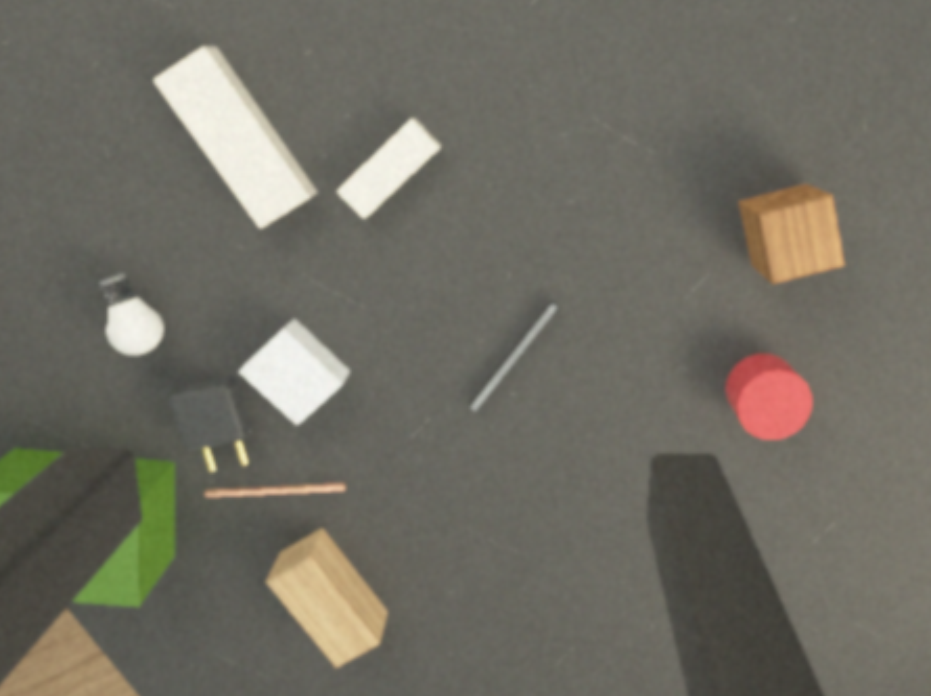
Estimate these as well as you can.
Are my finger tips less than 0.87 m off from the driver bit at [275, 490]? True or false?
True.
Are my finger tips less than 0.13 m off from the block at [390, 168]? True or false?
False.
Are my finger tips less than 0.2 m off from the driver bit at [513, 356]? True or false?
False.
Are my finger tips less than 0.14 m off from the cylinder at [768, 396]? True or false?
False.
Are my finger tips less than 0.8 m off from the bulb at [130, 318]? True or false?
True.
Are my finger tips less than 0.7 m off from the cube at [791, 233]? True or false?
True.
